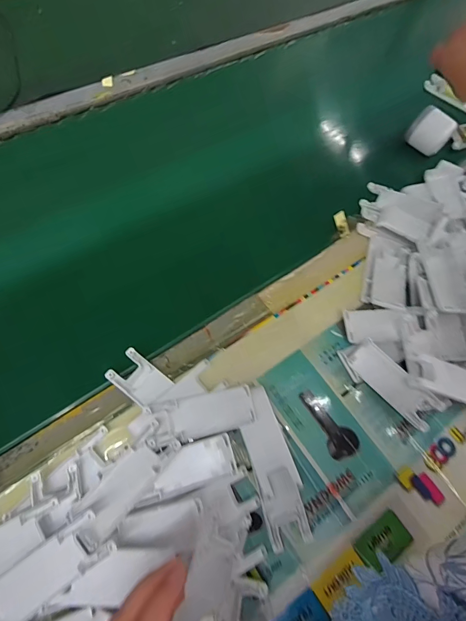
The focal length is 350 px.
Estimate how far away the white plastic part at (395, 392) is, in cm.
38.2
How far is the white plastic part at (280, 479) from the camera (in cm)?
34.2
